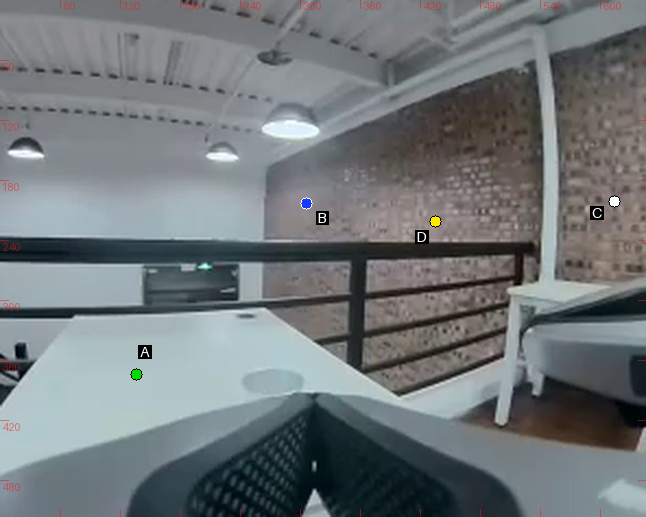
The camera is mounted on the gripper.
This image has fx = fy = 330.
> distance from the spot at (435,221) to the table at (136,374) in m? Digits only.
2.97
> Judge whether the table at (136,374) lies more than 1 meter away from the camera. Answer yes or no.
no
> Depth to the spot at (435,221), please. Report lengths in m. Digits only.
3.09
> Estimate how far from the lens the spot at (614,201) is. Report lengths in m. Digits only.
1.76
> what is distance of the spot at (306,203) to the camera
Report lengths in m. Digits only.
5.24
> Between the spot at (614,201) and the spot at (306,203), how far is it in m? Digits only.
4.14
